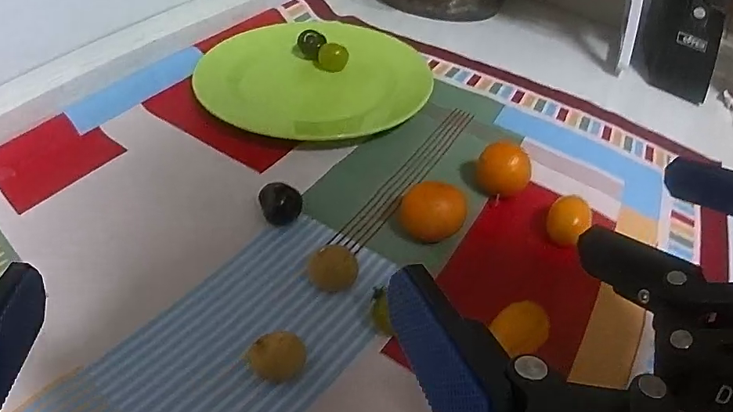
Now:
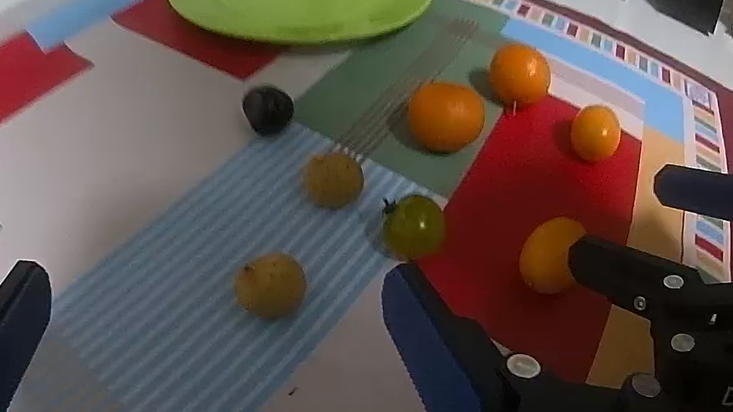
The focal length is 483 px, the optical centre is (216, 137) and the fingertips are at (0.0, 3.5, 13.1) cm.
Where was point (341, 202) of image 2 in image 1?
[338, 287]
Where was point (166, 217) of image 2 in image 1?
[190, 295]
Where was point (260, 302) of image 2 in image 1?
[268, 368]
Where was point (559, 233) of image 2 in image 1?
[524, 315]
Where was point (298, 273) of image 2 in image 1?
[300, 347]
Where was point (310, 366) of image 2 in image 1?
out of view
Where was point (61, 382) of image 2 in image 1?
out of view
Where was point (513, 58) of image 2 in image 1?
[498, 155]
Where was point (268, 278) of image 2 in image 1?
[275, 350]
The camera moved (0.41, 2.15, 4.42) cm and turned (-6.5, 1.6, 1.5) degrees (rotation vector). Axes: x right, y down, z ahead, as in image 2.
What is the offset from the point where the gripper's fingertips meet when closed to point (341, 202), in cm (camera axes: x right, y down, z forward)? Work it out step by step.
Match in image 1: (338, 287)
Lens distortion: too large to triangulate
Depth ≈ 21.4 cm
Right of the camera ≈ 5.7 cm
Down from the camera ≈ 3.0 cm
Offset = (right, down, depth) - fingertips = (5.7, 3.0, 21.4) - (0.0, 3.5, 13.1) = (5.7, -0.5, 8.3) cm
Between the fingers? no
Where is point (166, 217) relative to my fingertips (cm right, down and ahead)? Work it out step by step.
Match in image 1: (190, 295)
Lens distortion: too large to triangulate
Depth ≈ 23.3 cm
Right of the camera = (x - centre x) · depth / focal length = (166 - 216) · 23.3 / 483 = -2.4 cm
Down from the camera = (y - centre y) · depth / focal length = (217 - 137) · 23.3 / 483 = 3.9 cm
Offset = (right, down, depth) - fingertips = (-2.4, 3.9, 23.3) - (0.0, 3.5, 13.1) = (-2.4, 0.4, 10.2) cm
Between the fingers? no
